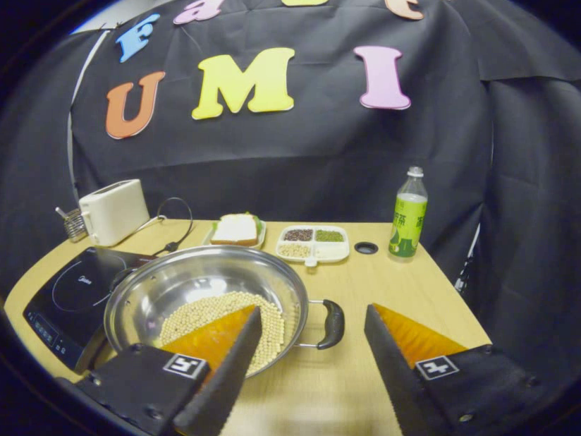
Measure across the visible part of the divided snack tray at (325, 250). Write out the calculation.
True size ~ 15.9 cm
Edge pixels: (276, 246), (349, 246)
Apparent size = 349 - 276 = 73 px
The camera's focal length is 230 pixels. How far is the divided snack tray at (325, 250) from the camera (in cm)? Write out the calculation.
Distance from the camera = focal length * true size / apparent size = 230 * 15.9 / 73 = 50.1 cm
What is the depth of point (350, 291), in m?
0.358
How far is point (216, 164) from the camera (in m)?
0.689
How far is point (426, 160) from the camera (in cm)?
66.7
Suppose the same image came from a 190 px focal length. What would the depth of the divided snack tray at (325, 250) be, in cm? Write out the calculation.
Distance from the camera = focal length * true size / apparent size = 190 * 15.9 / 73 = 41.4 cm
